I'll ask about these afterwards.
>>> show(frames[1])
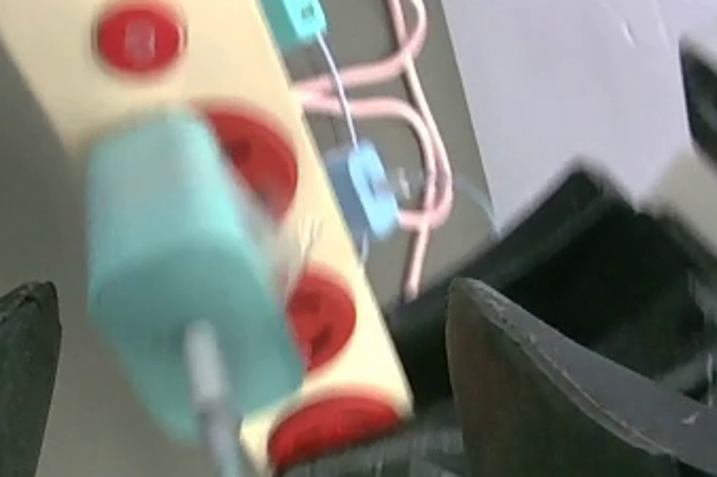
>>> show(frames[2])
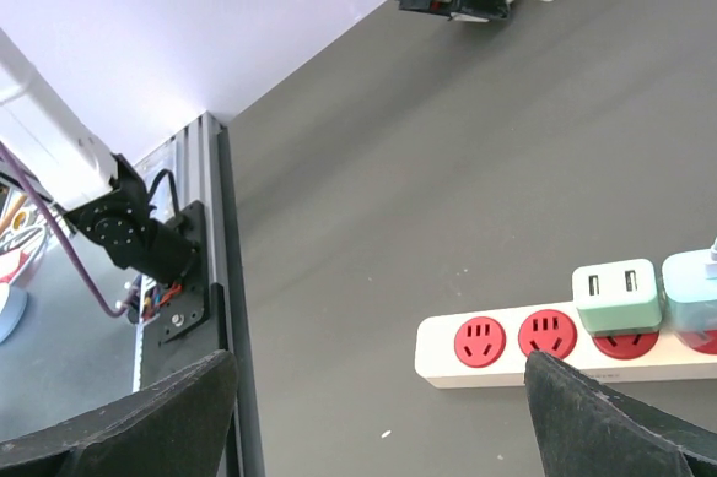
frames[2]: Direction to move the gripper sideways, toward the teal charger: right.
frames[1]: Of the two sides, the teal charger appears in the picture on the left.
